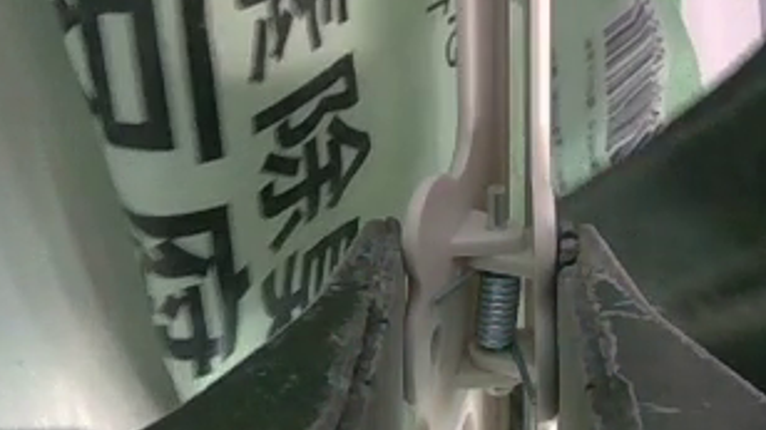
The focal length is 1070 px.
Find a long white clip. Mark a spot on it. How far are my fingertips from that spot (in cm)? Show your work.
Where the fingertips would meet: at (486, 249), depth ≈ 14.9 cm
Long white clip: at (481, 217), depth ≈ 14.3 cm
Ahead = object depth − fingertip depth = 14.3 − 14.9 = -0.6 cm
Right of the fingertips ≈ -0.1 cm
Down from the fingertips ≈ -0.5 cm
Straight-line distance = √(ahead² + right² + down²) = √((-0.6)² + (-0.1)² + (-0.5)²) = 0.8 cm
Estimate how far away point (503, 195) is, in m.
0.14
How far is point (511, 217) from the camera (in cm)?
14.3
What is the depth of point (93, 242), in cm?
14.9
